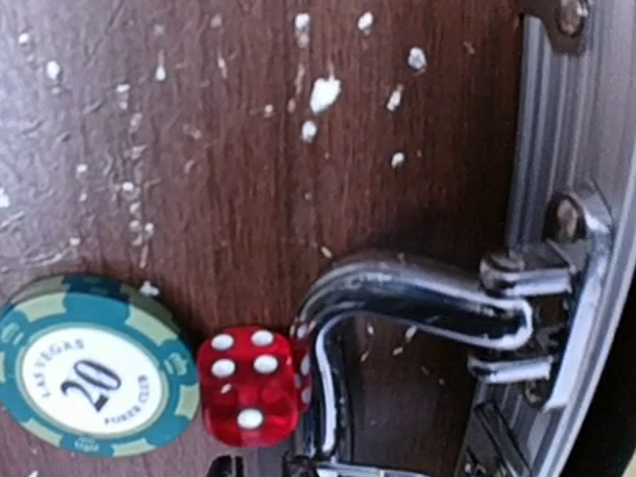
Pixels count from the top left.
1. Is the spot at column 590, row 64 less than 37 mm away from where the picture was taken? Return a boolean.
false
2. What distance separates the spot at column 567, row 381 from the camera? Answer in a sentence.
From the look of it, the spot at column 567, row 381 is 76 mm from the camera.
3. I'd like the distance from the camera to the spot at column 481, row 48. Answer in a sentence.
The photo places the spot at column 481, row 48 at a depth of 83 mm.
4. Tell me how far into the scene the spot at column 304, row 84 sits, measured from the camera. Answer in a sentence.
The photo places the spot at column 304, row 84 at a depth of 81 mm.
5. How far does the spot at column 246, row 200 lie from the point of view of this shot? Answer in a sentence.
Measured from the camera, the spot at column 246, row 200 is 87 mm away.
